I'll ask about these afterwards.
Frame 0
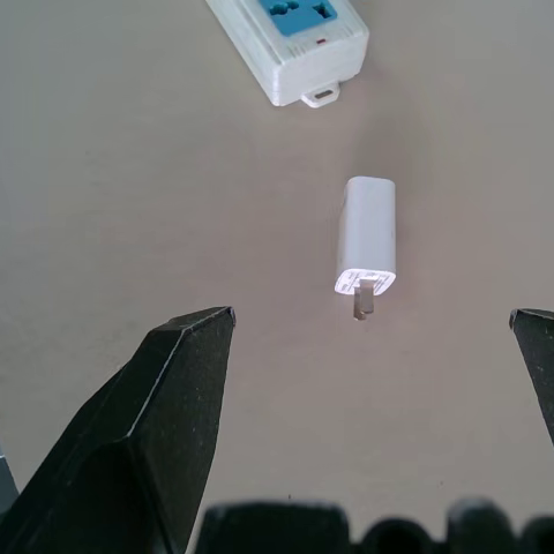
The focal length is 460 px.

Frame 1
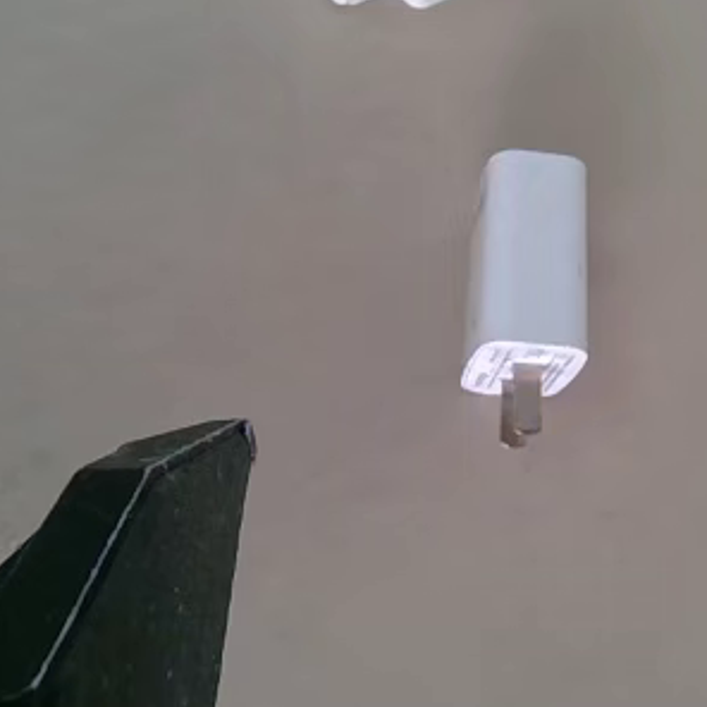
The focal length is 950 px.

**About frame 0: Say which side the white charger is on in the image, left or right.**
right

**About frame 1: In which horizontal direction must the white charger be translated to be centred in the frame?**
left

